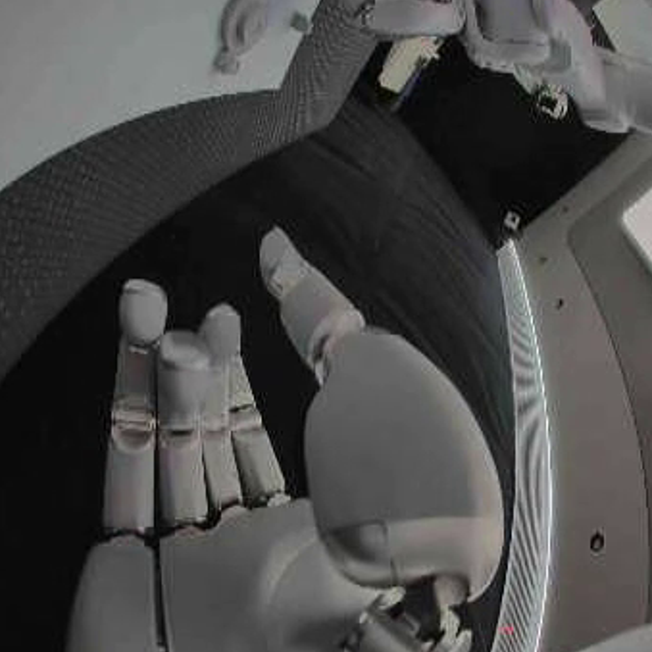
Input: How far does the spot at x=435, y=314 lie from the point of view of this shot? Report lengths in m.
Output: The depth is 1.342 m.
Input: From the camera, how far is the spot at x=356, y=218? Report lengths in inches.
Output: About 48.8 in from the camera.
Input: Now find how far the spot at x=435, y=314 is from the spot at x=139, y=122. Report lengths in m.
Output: Just about 1.395 m.
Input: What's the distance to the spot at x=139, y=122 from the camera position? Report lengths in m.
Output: I'd estimate 0.163 m.
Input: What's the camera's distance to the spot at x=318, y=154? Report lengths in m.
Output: It's roughly 1.280 m from the lens.
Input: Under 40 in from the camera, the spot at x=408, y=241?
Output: no
